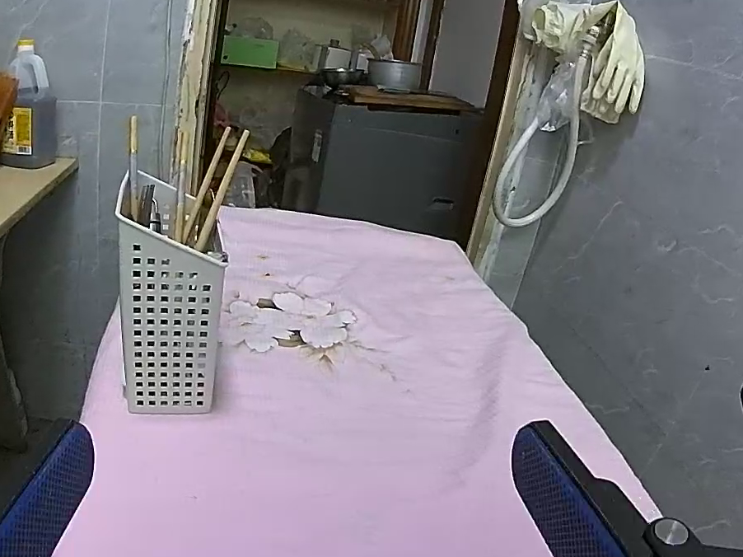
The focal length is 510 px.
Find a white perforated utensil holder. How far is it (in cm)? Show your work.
Location: (171, 287)
Edge pixels: (119, 295), (222, 291)
Span in the image = √((222 − 119)² + (295 − 291)²) = 103 px
Real span ≈ 7.2 cm
Depth = focal length × real span / span in the image = 510 × 7.2 / 103 = 35.7 cm
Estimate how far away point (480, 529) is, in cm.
31.8
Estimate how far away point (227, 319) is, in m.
0.522
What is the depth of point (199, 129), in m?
1.009
